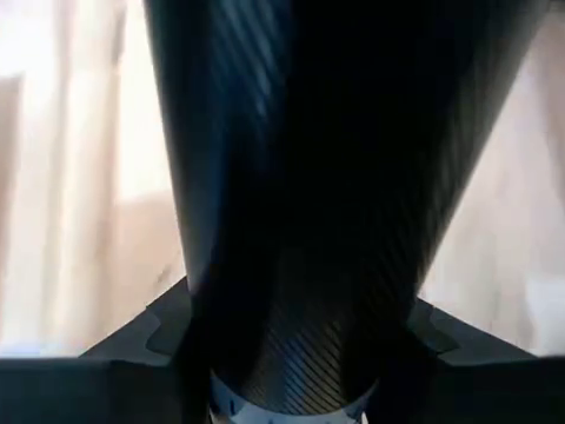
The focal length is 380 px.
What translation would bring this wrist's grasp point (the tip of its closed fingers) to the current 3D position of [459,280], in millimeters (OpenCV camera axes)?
(86, 14, 85)

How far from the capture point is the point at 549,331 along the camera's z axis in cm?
18.3

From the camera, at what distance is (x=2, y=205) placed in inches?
9.91

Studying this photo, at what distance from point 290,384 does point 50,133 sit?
10.70 inches

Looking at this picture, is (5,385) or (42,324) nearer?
(5,385)

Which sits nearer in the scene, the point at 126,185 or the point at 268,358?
the point at 268,358

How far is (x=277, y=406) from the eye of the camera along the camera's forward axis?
0.222ft

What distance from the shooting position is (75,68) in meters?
0.270

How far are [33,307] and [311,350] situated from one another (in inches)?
9.37

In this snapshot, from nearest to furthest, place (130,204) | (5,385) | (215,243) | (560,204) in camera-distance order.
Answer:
(5,385)
(215,243)
(560,204)
(130,204)

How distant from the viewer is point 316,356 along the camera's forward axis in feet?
0.202

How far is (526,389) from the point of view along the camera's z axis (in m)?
0.045

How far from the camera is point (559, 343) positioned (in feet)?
0.596

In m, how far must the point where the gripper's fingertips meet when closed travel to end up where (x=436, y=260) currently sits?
0.117

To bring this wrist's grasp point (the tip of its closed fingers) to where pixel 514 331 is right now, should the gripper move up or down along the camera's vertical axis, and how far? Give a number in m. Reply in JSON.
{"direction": "down", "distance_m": 0.036}

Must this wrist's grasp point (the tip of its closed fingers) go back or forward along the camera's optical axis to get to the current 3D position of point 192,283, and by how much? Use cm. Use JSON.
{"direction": "back", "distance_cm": 4.4}

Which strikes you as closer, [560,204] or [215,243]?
[215,243]

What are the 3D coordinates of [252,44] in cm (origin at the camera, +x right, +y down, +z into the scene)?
(-0.3, -1.7, 3.9)

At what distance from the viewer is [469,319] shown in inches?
7.46

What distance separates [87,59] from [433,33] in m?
0.297

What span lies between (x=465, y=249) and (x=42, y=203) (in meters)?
0.260

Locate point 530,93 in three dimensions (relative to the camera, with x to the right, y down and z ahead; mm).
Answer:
(127, -61, 211)

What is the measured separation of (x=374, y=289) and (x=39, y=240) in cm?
25.4

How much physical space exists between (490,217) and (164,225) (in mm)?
177

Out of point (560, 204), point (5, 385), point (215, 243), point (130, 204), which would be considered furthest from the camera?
point (130, 204)

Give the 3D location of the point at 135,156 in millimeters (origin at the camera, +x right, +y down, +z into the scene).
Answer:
(-97, -37, 243)

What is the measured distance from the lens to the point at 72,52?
27.4 cm
